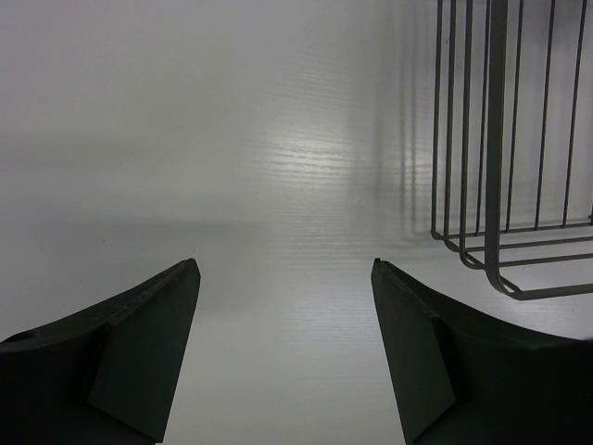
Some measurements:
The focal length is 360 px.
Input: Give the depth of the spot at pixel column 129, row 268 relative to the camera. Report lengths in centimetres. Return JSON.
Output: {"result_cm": 26.8}
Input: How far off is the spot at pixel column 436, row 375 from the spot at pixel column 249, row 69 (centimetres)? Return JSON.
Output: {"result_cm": 24.4}
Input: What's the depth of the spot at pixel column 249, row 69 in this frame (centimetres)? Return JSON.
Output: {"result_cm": 26.4}
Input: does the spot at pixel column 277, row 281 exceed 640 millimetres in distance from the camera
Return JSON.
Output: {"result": false}
